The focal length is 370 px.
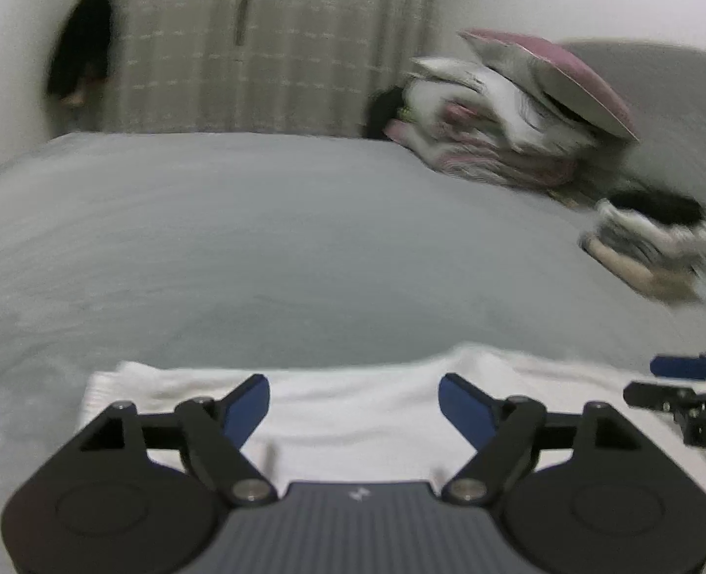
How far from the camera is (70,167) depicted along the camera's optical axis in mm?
695

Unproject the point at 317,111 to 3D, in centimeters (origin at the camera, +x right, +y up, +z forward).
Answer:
(-24.5, 118.0, 224.8)

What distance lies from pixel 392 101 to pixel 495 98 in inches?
41.20

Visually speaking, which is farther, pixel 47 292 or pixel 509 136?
pixel 509 136

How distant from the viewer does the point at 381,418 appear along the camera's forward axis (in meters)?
0.196

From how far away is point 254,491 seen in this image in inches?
2.28

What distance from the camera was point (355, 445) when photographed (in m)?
0.179

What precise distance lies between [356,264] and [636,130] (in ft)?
3.477

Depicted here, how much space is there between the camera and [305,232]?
451 millimetres

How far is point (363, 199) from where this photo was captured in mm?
620

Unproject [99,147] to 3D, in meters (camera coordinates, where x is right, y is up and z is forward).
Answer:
(-0.851, 0.473, 0.939)

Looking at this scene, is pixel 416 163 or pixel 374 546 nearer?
pixel 374 546

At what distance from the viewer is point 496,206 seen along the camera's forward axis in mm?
727

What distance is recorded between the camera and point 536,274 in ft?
1.432

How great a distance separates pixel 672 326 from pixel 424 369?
421mm

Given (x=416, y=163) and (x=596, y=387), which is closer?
(x=596, y=387)

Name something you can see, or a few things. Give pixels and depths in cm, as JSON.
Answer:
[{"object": "grey bed", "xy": [253, 252], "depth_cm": 38.2}, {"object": "white garment", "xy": [352, 399], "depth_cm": 20.7}]

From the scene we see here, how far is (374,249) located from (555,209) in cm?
66.6
